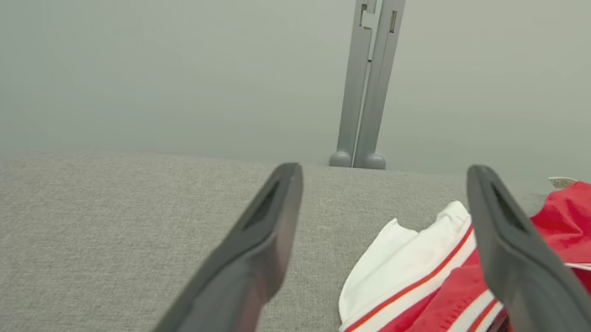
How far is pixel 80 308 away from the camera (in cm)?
26.3

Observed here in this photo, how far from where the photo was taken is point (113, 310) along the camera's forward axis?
0.857ft

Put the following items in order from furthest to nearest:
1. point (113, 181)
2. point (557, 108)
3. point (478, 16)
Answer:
point (557, 108), point (478, 16), point (113, 181)

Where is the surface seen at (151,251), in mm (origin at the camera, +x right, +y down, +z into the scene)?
(-98, 59, 307)

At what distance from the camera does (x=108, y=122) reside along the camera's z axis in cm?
74.9

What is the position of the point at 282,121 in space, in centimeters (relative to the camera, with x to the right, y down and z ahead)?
(-2.0, -7.9, 74.0)

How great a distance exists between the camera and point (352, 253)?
312 millimetres

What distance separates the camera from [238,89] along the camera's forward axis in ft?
2.34

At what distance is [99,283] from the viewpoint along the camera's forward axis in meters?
0.28

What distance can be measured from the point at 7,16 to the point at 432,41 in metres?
0.65

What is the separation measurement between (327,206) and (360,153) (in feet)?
1.34

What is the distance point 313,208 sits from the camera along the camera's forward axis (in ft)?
1.20

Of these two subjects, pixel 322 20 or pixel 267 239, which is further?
pixel 322 20

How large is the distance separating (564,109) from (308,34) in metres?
0.50

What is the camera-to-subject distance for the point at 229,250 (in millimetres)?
82

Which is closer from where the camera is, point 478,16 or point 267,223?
point 267,223

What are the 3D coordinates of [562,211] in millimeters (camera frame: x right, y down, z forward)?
(233, 40, 326)

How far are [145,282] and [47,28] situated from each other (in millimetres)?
563

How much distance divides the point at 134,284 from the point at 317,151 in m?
0.51

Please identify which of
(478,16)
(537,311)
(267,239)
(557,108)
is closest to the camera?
(537,311)

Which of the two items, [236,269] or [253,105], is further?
[253,105]

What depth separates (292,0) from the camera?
64.3cm

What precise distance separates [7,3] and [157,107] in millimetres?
249
